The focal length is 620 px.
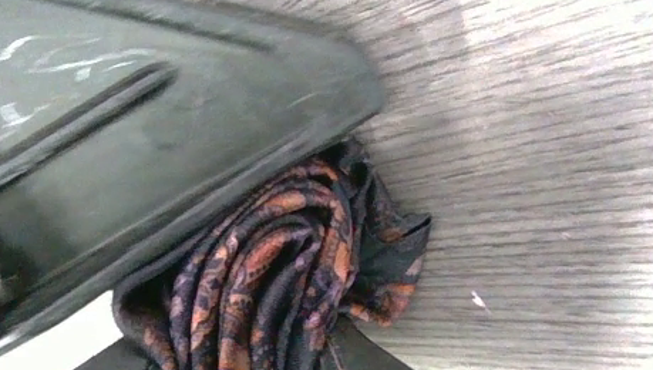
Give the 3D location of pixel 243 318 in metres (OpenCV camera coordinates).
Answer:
(-0.014, 0.022, 0.100)

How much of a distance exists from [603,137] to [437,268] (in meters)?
0.036

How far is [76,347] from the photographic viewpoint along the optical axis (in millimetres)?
197

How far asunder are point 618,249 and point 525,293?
0.054 ft

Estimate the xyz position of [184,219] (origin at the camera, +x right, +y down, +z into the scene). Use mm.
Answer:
(-22, 5, 92)

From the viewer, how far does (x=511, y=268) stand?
107 millimetres

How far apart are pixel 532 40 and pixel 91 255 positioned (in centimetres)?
7.4

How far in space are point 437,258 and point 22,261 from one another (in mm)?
71

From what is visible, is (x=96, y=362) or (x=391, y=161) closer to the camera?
(x=96, y=362)

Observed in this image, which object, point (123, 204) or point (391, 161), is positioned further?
point (391, 161)

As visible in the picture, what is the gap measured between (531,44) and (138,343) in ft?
0.250

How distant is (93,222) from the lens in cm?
9.2

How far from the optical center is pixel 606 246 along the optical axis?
0.098 m

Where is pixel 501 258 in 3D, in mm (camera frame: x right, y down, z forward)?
(29, 13, 107)

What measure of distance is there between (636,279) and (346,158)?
50 mm

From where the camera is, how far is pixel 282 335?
10.3 cm

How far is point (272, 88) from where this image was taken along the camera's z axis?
0.094 m

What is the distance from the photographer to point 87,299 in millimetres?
90

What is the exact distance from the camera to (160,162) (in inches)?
3.63

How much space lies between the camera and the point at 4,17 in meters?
0.084
